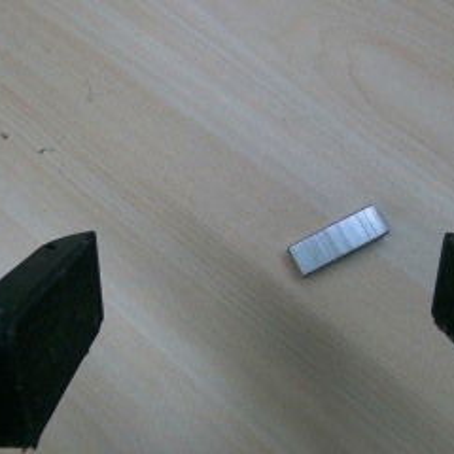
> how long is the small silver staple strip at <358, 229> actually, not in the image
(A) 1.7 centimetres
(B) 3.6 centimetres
B
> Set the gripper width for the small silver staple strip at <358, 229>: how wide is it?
1.2 centimetres
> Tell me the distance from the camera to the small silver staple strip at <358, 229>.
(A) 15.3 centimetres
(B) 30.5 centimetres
A
